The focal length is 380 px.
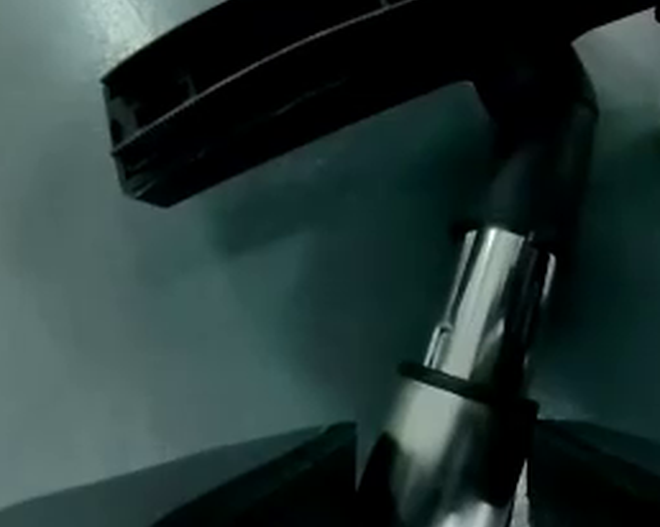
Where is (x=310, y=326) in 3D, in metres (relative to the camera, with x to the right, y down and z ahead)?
(-0.007, 0.023, 0.147)

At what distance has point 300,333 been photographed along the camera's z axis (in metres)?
0.15

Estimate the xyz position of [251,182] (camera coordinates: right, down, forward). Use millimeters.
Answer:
(-34, -34, 166)

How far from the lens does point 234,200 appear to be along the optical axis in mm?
165

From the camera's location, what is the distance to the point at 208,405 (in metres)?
0.15

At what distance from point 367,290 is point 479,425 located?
6.6cm

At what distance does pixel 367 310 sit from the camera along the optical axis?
146 mm

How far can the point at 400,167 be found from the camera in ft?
0.52

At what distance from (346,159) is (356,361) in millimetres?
82

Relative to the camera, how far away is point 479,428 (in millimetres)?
100

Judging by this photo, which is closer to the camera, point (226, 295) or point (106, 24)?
point (226, 295)

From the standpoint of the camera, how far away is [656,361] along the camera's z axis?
128mm

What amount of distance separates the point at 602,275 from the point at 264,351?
0.14 m

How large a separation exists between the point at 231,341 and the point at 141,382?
0.04m

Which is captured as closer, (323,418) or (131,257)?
(323,418)

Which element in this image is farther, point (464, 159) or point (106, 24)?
point (106, 24)

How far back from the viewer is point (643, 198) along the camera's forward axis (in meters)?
0.14
